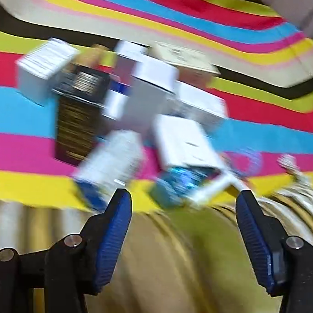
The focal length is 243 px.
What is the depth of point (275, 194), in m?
0.259
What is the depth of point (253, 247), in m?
0.082
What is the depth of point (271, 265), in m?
0.067
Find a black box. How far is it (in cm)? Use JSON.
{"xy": [77, 114], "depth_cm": 16.1}
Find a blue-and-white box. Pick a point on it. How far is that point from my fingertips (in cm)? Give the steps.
Where the fingertips would meet: pixel (181, 193), depth ≈ 13.1 cm
Blue-and-white box: pixel (104, 170), depth ≈ 18.0 cm
Forward = object depth − fingertip depth = 18.0 − 13.1 = 4.9 cm
Right of the fingertips ≈ -6.0 cm
Down from the fingertips ≈ -0.4 cm
Straight-line distance = √(forward² + right² + down²) = √(4.9² + (-6.0)² + (-0.4)²) = 7.8 cm
